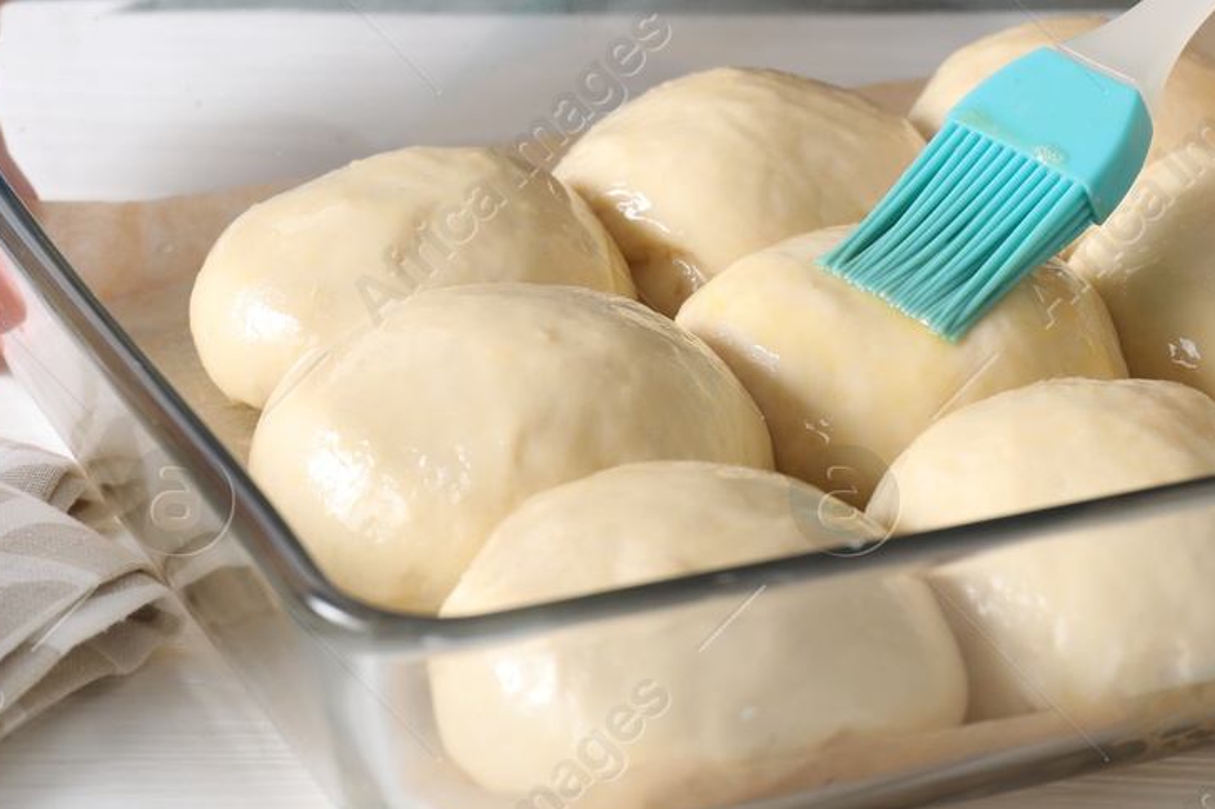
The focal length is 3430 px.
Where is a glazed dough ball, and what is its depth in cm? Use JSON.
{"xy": [693, 656], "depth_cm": 51.8}
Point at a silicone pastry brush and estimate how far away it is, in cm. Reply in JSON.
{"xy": [1120, 65], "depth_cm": 66.8}
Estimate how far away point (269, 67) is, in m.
0.790
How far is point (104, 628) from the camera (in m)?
0.602
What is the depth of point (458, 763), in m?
0.524
